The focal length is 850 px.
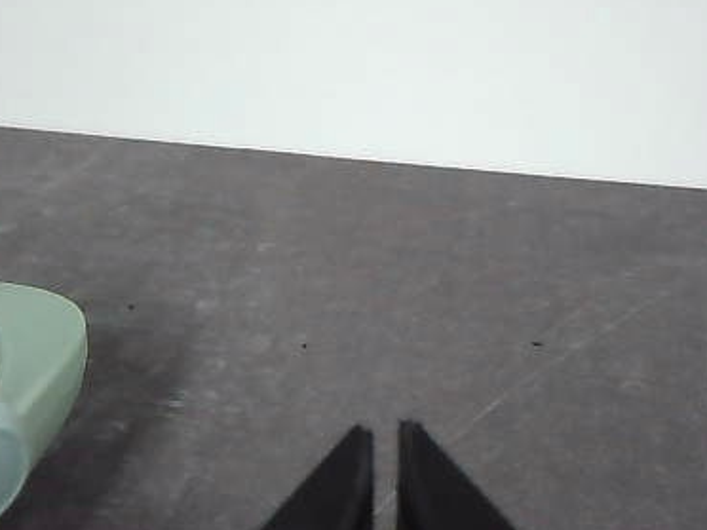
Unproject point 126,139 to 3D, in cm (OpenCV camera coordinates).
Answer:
(-19.7, -10.9, 75.0)

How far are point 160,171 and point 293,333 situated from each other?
10.71 inches

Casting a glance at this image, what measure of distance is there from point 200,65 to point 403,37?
0.571ft

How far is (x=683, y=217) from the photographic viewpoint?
0.663 m

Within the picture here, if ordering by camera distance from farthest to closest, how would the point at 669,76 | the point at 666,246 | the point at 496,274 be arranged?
the point at 669,76 → the point at 666,246 → the point at 496,274

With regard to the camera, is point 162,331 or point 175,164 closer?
point 162,331

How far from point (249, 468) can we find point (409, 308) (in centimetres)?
16.7

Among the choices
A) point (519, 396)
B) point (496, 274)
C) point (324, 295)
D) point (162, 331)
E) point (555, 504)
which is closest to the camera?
point (555, 504)

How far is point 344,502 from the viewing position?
0.318 ft

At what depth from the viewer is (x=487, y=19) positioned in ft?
2.232

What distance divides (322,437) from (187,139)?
43.6 cm

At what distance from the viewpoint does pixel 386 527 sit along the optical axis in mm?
337

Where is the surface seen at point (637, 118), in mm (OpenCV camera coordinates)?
(235, -121, 701)

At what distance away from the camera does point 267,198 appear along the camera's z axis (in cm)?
64.6

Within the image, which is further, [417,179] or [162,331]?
[417,179]

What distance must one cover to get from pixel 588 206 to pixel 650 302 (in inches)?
6.40

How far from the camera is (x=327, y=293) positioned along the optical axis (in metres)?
0.512

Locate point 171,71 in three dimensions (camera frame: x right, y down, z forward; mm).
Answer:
(-154, -165, 732)

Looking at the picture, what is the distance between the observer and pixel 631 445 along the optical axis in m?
0.394

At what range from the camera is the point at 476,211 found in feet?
2.125

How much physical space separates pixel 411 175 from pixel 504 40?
0.434 feet

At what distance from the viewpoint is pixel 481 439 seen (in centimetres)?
39.1
